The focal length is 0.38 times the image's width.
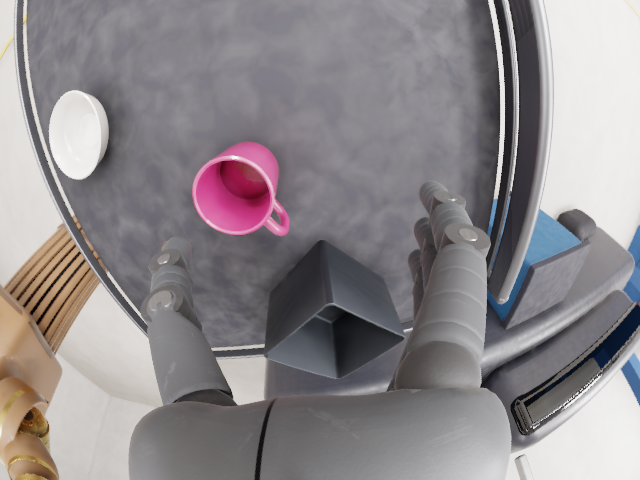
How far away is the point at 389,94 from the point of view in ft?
0.842

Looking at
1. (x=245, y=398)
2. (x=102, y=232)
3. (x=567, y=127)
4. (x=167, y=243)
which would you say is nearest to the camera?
(x=167, y=243)

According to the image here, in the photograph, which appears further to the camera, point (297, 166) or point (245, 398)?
point (245, 398)

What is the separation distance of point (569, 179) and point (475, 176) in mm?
2196

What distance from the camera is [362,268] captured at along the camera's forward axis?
382 millimetres

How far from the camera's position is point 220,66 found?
8.75 inches

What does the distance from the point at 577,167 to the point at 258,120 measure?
2576mm

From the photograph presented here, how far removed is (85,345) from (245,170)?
419.8 centimetres

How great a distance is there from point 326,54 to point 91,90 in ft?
1.124

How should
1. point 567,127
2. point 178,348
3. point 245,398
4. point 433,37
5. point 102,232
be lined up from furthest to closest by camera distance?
1. point 245,398
2. point 567,127
3. point 102,232
4. point 433,37
5. point 178,348

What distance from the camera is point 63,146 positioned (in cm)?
20.7

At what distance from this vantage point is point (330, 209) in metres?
0.341

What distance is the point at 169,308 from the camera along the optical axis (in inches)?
3.07

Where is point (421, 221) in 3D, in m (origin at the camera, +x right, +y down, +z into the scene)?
(0.058, -0.011, 0.132)

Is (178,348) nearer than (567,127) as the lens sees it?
Yes

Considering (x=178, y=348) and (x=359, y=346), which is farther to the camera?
(x=359, y=346)

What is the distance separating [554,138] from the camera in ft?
3.613

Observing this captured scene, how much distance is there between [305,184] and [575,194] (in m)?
2.669

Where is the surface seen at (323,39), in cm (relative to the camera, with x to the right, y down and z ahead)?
(0.4, -23.1, 21.6)

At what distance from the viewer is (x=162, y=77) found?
21.6 centimetres

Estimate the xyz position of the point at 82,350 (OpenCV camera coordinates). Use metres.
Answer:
(-3.781, 1.759, 2.284)

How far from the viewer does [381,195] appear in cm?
33.4

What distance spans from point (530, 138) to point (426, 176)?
17.0 cm
